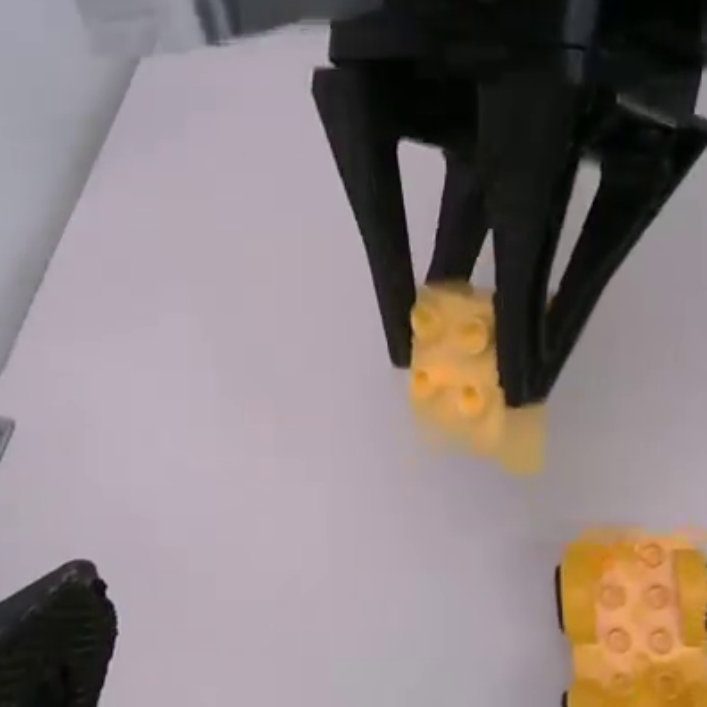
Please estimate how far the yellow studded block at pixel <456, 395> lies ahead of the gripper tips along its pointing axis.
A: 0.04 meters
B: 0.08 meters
B: 0.08 meters
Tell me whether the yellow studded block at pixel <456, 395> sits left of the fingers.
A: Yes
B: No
B: No
